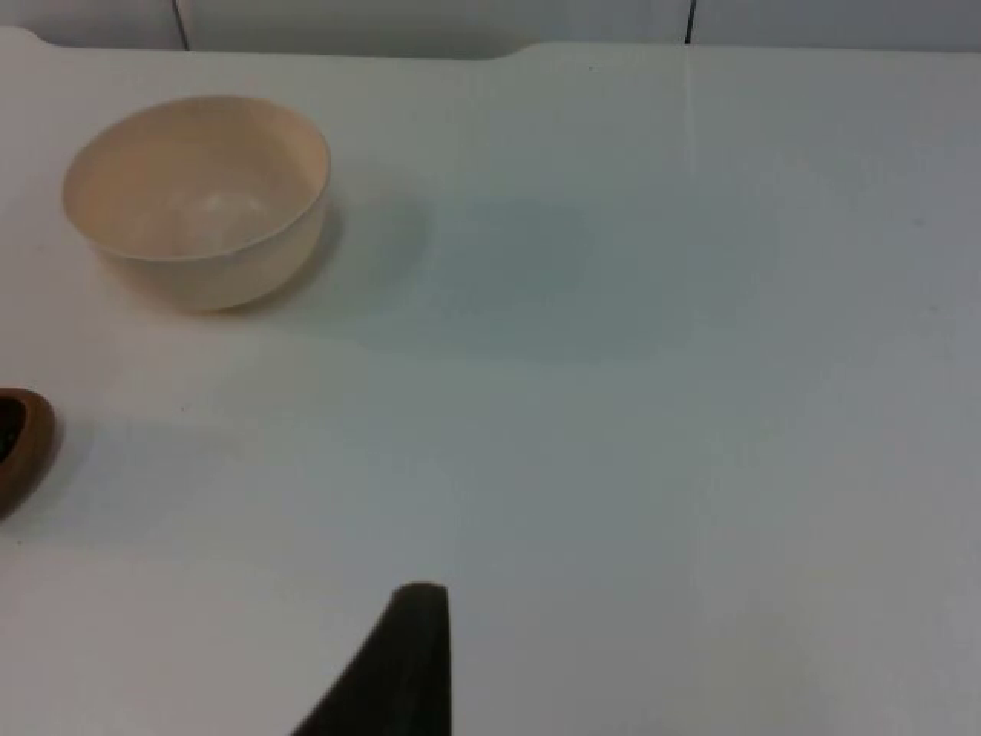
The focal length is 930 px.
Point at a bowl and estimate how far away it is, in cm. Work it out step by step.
Position in the image: (201, 195)
Opposite edges: (112, 124), (308, 256)
Span in pixels = √((308 − 112)² + (256 − 124)²) = 236 px
True span ≈ 14.2 cm
Distance from the camera = focal length × true span / span in pixels = 930 × 14.2 / 236 = 56.0 cm
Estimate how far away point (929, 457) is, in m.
0.47
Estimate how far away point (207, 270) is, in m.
0.49
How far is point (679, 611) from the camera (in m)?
0.41
